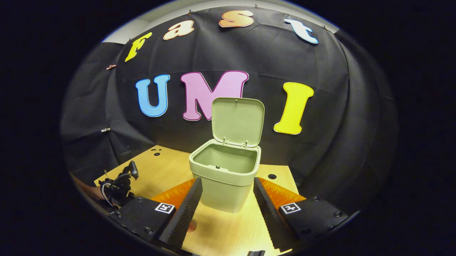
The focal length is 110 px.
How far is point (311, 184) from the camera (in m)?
0.575
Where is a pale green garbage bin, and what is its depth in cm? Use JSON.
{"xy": [225, 159], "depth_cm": 49.8}
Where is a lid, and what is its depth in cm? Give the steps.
Position in the image: (238, 112)
Edges: (211, 119), (262, 124)
Span in the image = √((262 - 211)² + (124 - 119)²) = 51 px
True span ≈ 18.7 cm
Depth = focal length × true span / span in the image = 110 × 18.7 / 51 = 40.3 cm
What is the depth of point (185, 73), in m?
0.492
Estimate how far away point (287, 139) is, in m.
0.570
